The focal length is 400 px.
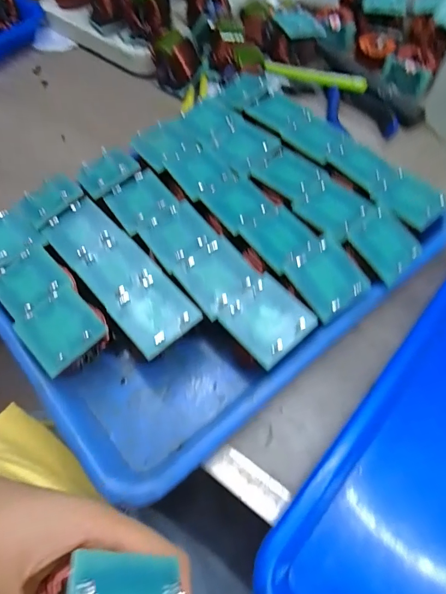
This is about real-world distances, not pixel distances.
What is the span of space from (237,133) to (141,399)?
0.236 meters

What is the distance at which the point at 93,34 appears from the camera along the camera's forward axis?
1.578 ft

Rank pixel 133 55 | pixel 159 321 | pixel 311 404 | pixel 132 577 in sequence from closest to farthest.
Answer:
pixel 132 577, pixel 159 321, pixel 311 404, pixel 133 55

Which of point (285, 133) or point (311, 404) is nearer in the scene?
point (311, 404)

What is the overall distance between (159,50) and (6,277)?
30.6 cm

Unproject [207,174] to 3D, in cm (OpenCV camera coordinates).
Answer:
(-1.2, -9.8, 32.0)

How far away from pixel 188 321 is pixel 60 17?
1.610 feet

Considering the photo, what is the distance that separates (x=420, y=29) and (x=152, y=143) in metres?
0.368

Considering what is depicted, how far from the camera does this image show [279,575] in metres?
0.202

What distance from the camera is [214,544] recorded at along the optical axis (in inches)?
14.37

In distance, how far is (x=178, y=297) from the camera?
10.49 inches

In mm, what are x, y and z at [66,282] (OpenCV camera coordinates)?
(-107, -10, 270)

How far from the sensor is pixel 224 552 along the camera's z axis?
362 millimetres

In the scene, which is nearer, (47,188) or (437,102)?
(47,188)

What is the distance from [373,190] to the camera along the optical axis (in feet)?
1.011

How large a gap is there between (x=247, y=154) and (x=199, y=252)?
10.8cm

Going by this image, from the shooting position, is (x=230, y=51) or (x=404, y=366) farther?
(x=230, y=51)

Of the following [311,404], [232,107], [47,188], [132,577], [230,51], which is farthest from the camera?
[230,51]

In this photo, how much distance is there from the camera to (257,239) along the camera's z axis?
0.948ft

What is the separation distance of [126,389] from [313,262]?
157mm

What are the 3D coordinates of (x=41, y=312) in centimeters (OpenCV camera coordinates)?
(-12.0, 1.0, 25.9)

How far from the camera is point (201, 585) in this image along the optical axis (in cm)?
32.4

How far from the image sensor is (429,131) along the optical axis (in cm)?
41.1
